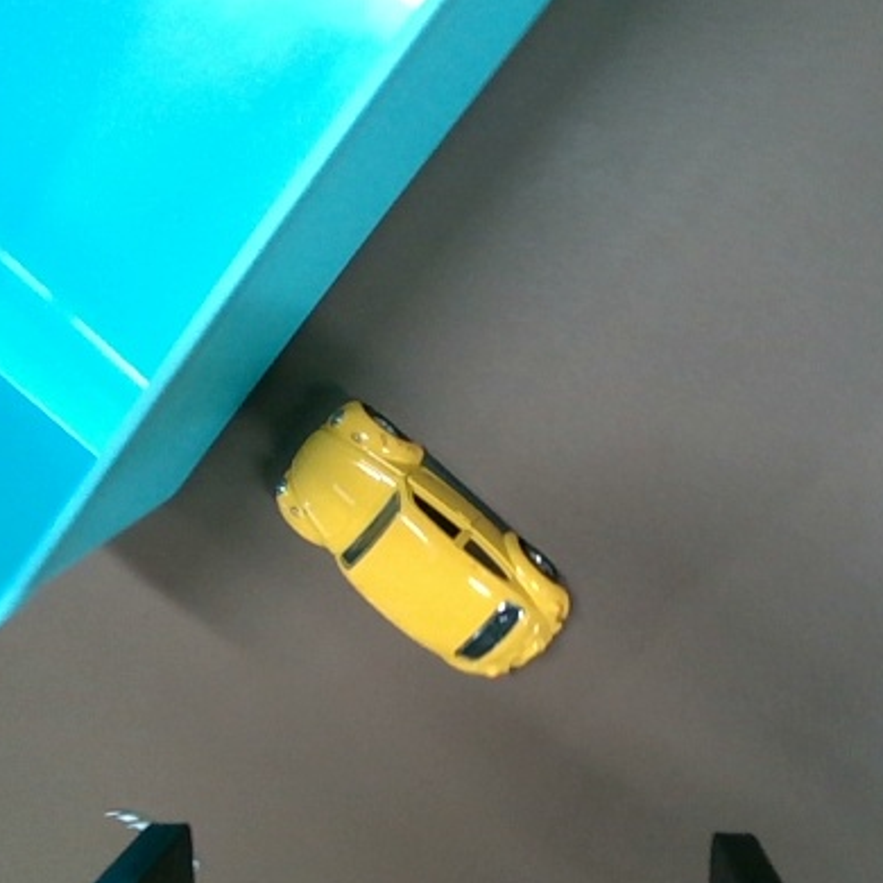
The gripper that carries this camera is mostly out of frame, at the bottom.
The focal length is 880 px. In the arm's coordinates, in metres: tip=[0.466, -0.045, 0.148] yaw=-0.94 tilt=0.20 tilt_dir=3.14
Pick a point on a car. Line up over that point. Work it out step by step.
Car: pixel (422, 549)
Going straight down, the gripper lands at: (522, 638)
Offset right in the picture ~ -0.031 m
Offset up in the picture ~ 0.032 m
Picture right, in the arm's axes = (cos(yaw), sin(yaw)) = (cos(-0.94), sin(-0.94)) = (0.590, -0.808)
Picture up, in the arm's axes = (-sin(yaw), cos(yaw)) = (0.808, 0.590)
Move = offset right * picture right + offset up * picture up = -0.031 * (0.590, -0.808) + 0.032 * (0.808, 0.590) = (0.008, 0.044) m
Goal = tip + move = (0.466, -0.045) + (0.008, 0.044) = (0.474, -0.001) m
Length of the move = sqrt(0.008**2 + 0.044**2) = 0.045 m
Lined up before the move (within 0.02 m)? 0.045 >= 0.02, so no
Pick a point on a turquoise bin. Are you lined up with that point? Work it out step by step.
Turquoise bin: pixel (64, 216)
Going straight down, the gripper lands at: (522, 638)
Offset right in the picture ~ -0.155 m
Offset up in the picture ~ 0.140 m
Picture right, in the arm's axes = (cos(yaw), sin(yaw)) = (cos(-0.94), sin(-0.94)) = (0.590, -0.808)
Picture up, in the arm's axes = (-sin(yaw), cos(yaw)) = (0.808, 0.590)
Move = offset right * picture right + offset up * picture up = -0.155 * (0.590, -0.808) + 0.140 * (0.808, 0.590) = (0.022, 0.208) m
Goal = tip + move = (0.466, -0.045) + (0.022, 0.208) = (0.488, 0.163) m
Length of the move = sqrt(0.022**2 + 0.208**2) = 0.209 m
Lined up (within 0.02 m)? 0.209 >= 0.02, so no
